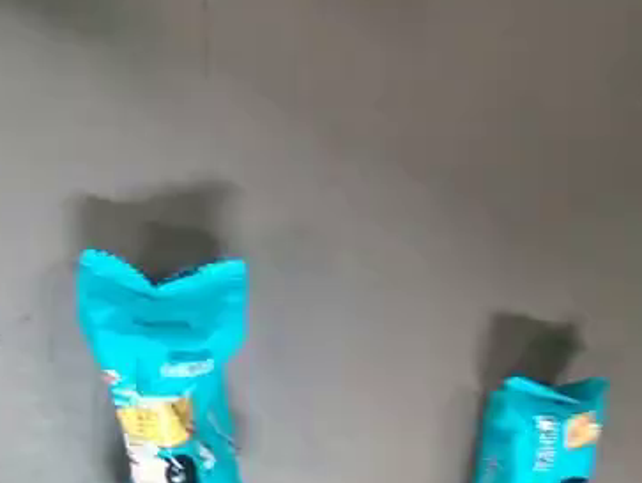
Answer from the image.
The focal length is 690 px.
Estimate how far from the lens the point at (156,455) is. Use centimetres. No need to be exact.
22 centimetres.

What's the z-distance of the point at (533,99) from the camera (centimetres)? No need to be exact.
28 centimetres.

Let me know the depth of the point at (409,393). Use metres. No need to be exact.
0.30 metres.

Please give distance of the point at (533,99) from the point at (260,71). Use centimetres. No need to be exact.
11 centimetres.

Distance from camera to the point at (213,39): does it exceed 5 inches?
Yes.

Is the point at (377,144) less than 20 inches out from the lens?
Yes.

